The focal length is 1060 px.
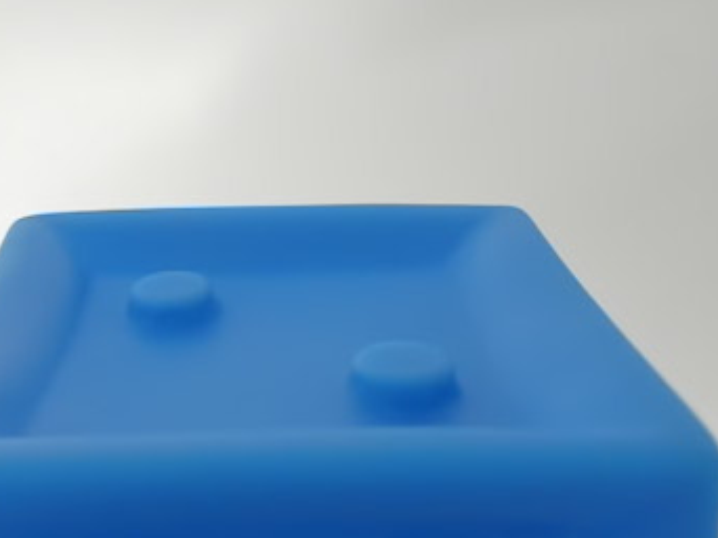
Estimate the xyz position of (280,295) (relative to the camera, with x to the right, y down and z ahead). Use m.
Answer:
(-0.007, 0.002, 0.096)

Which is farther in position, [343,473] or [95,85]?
[95,85]

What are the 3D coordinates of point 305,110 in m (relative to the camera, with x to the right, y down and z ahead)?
(-0.013, -0.037, 0.249)

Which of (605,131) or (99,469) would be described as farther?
(605,131)

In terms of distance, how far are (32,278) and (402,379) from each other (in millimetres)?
38

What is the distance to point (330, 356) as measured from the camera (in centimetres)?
8.5

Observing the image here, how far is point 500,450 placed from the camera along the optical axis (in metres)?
0.071

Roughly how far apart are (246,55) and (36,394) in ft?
0.584

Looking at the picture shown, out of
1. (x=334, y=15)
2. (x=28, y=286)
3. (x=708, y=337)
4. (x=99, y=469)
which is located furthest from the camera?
(x=708, y=337)

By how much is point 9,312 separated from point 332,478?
0.035m

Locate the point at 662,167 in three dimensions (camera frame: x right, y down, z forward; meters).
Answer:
(0.072, -0.024, 0.258)

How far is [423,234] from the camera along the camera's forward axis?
10.8cm

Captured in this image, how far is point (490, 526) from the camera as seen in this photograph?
70mm

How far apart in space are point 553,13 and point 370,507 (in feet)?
0.642

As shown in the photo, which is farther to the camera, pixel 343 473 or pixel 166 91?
pixel 166 91

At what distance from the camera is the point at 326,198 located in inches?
10.09

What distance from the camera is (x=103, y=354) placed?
83mm

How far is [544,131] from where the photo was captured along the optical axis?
10.00 inches

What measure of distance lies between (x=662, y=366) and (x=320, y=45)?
0.386 feet

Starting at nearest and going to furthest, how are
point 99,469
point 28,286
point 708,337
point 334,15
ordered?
point 99,469 → point 28,286 → point 334,15 → point 708,337

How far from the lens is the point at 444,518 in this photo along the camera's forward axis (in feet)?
0.229

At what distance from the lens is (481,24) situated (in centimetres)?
24.5
